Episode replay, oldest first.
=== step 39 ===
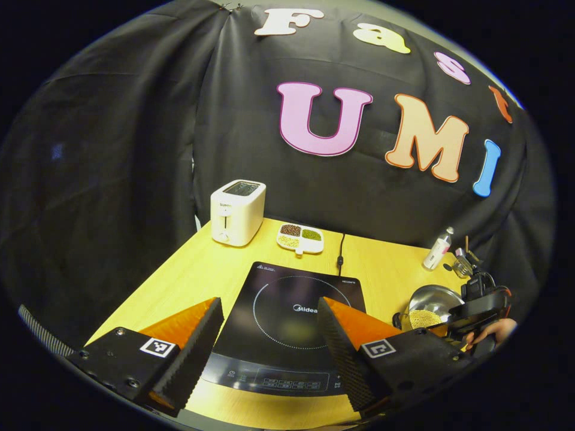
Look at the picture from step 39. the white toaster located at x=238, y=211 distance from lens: 501 millimeters
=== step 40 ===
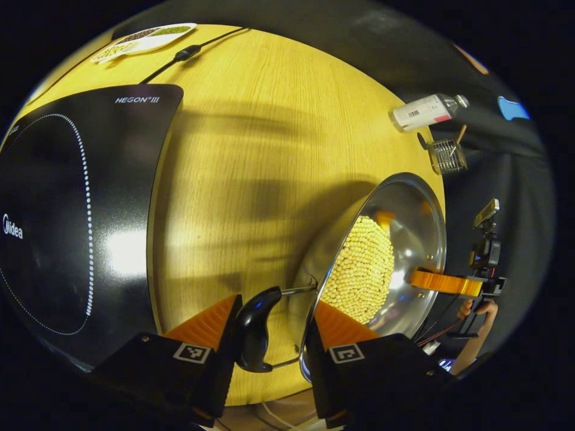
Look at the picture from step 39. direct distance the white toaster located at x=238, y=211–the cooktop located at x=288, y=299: 291 millimeters
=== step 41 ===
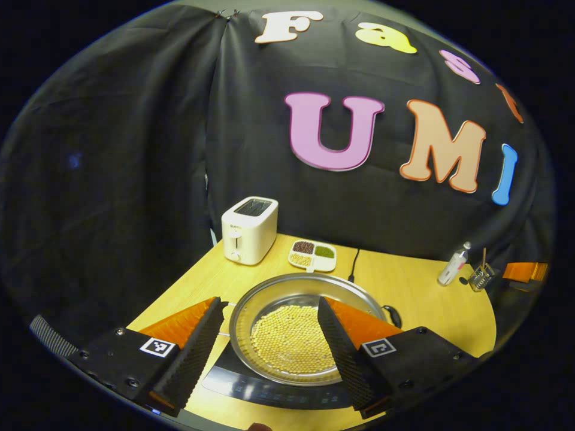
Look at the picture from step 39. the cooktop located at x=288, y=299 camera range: 335 millimeters
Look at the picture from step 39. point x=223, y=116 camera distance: 642 millimeters
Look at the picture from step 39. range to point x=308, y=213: 750 millimeters
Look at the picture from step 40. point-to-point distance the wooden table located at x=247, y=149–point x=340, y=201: 120 millimeters
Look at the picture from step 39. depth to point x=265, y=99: 592 millimeters
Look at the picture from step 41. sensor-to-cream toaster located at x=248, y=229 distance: 512 millimeters
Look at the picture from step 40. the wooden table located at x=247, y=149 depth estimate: 170 millimeters
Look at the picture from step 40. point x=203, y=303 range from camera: 141 millimeters
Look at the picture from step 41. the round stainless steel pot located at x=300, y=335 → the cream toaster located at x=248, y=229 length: 332 millimeters
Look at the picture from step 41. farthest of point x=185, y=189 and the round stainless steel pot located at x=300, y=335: point x=185, y=189
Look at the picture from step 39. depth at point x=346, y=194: 694 millimeters
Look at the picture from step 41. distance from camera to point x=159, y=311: 333 millimeters
